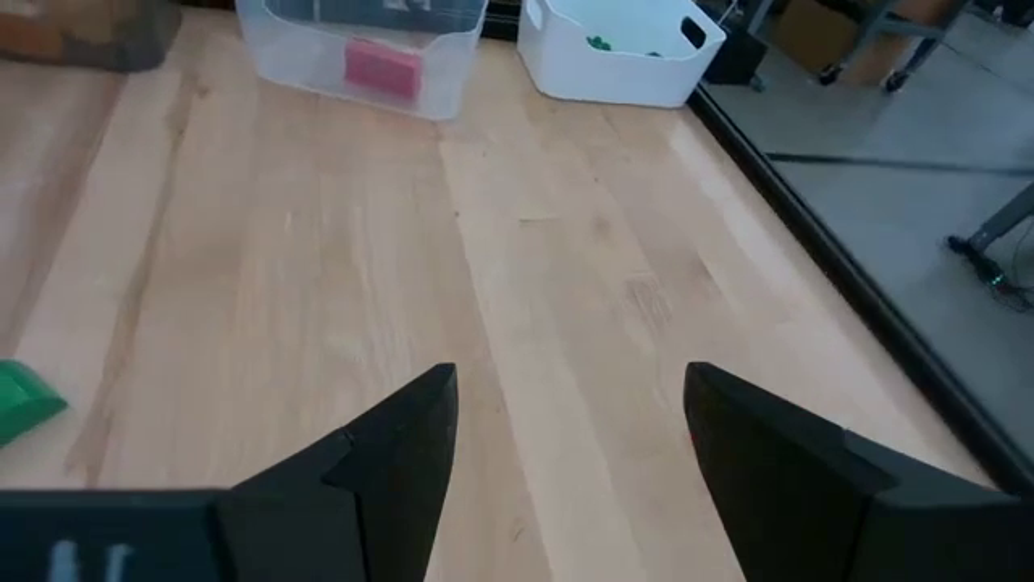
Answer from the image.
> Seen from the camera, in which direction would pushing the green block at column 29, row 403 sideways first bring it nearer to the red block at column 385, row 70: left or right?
right
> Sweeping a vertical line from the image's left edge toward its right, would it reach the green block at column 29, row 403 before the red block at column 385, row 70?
yes
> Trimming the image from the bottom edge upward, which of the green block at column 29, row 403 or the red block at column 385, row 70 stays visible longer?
the red block
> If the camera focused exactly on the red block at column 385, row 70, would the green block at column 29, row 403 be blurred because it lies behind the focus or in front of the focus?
in front of the focus
